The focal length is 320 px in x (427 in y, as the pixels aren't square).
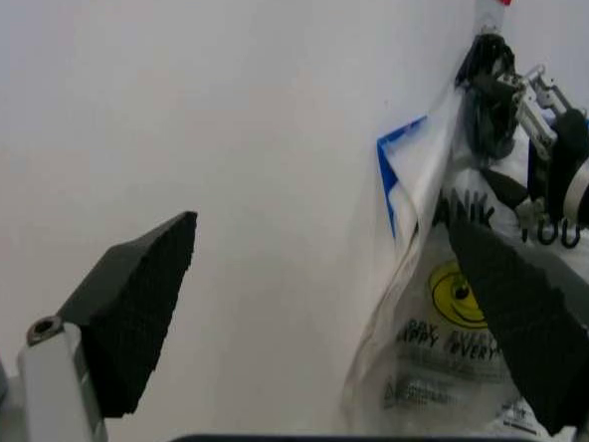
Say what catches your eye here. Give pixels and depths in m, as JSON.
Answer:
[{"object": "black knot", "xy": [488, 57], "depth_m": 0.415}, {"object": "yellow smiley", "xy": [458, 292], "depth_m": 0.436}]

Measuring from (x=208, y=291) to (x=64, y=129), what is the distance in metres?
0.237

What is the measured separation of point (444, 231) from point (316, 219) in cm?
17.1

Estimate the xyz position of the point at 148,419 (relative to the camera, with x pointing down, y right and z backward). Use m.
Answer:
(0.213, -0.208, -0.459)

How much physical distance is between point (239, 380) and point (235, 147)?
24.8 centimetres

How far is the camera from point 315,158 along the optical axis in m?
0.440

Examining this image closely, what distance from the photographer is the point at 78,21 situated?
1.285 ft

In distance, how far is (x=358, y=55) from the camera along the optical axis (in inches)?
16.89

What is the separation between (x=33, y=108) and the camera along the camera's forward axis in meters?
0.398

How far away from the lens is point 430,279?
440 mm

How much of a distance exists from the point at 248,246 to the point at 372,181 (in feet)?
0.605

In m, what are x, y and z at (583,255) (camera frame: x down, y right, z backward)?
(0.034, 0.379, -0.421)

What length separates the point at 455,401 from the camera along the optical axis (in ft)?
1.506

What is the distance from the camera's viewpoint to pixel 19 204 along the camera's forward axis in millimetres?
409

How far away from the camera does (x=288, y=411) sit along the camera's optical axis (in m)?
0.478
